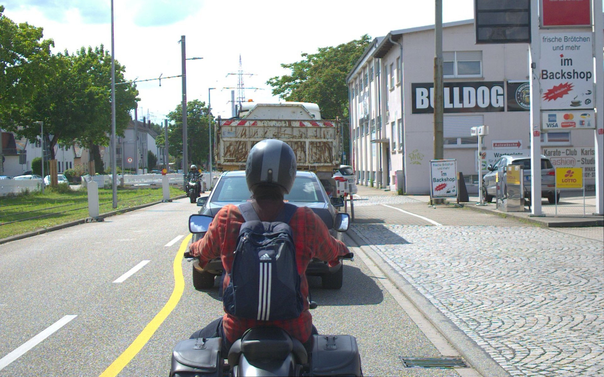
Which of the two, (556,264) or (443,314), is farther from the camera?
(556,264)

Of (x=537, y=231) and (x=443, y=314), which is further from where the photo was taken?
(x=537, y=231)

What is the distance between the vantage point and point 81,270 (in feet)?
52.2

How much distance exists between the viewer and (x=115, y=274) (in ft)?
49.9

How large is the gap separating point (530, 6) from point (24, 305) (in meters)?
16.8

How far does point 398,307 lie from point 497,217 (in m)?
15.8

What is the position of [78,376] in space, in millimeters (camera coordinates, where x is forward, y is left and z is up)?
(7893, 1621, -1400)

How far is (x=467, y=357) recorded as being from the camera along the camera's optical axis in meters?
8.88

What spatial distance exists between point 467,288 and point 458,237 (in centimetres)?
846

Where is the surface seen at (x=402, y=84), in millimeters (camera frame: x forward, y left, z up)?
(55765, -5310, 5165)

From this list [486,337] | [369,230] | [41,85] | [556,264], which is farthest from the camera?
[41,85]

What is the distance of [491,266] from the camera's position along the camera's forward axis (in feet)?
50.4

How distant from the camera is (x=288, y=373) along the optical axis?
14.9 ft

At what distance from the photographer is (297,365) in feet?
15.3

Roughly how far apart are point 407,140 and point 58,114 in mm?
30247

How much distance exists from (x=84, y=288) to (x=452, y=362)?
627cm

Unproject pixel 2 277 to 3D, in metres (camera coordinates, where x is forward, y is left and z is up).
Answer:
(15.27, 4.22, -1.31)

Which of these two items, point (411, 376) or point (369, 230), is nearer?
point (411, 376)

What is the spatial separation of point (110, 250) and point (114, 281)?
5.36 m

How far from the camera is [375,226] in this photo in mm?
25404

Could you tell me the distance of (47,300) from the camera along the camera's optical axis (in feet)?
40.8

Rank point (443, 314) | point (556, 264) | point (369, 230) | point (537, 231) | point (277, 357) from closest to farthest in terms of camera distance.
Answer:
point (277, 357), point (443, 314), point (556, 264), point (537, 231), point (369, 230)

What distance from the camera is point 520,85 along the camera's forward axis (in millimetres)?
49465
